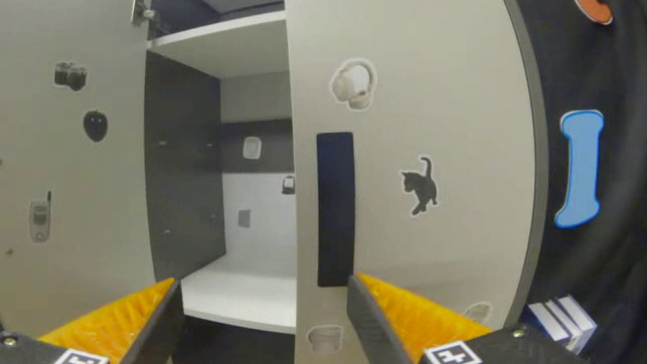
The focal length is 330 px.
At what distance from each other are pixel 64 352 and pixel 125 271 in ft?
1.173

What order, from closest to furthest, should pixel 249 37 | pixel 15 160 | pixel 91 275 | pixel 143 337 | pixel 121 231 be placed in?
pixel 143 337 → pixel 15 160 → pixel 91 275 → pixel 121 231 → pixel 249 37

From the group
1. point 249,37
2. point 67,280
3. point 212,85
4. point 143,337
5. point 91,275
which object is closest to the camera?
point 143,337

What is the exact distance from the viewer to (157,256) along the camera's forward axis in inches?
17.16

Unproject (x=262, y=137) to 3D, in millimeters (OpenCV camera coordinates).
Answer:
(-133, -110, 685)

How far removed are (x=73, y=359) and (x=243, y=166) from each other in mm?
656

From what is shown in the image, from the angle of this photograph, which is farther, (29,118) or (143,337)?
(29,118)

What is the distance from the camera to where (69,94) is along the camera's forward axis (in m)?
0.249

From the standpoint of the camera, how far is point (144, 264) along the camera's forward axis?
0.400 m

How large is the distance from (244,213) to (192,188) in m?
0.180

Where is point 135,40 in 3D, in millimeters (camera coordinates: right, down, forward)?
(-253, -219, 346)

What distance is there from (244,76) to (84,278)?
0.565m

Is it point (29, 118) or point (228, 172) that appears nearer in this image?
point (29, 118)

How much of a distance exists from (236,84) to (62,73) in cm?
45.8

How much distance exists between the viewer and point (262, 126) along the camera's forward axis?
26.79 inches

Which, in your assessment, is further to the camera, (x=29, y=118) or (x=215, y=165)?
(x=215, y=165)

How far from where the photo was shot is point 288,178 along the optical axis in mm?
695

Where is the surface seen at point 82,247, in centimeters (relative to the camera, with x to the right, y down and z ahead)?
(-26.2, 9.4, 28.0)

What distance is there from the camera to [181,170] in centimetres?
51.7

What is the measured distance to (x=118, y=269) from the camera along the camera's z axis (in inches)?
13.41

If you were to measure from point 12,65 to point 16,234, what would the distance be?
17.9cm

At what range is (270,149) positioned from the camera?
688 mm

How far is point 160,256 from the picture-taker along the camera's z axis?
44.6 centimetres
